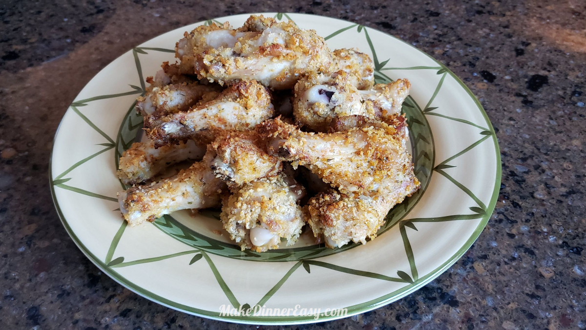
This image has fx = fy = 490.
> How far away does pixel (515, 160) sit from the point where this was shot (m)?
0.361 meters
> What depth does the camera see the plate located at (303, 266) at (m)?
0.270 meters
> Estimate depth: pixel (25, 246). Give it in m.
0.310 meters
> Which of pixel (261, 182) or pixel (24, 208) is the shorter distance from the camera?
pixel (261, 182)
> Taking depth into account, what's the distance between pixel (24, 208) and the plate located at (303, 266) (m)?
0.200 meters
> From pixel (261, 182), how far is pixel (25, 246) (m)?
0.160 meters
